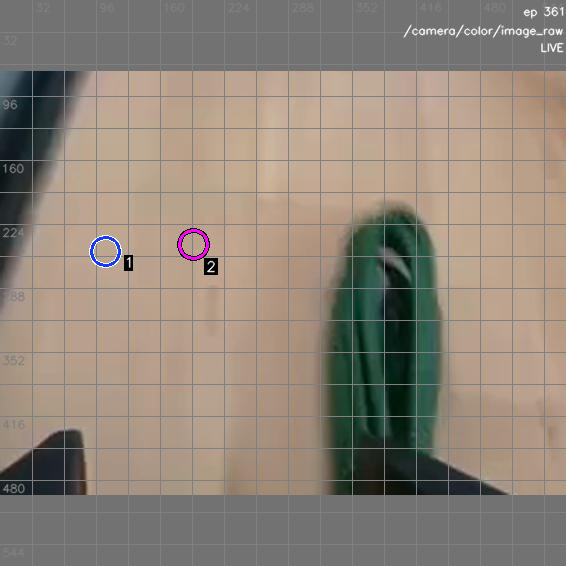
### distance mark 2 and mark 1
1.0 inches

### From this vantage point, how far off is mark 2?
7.8 inches

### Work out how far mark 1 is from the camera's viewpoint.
7.7 inches

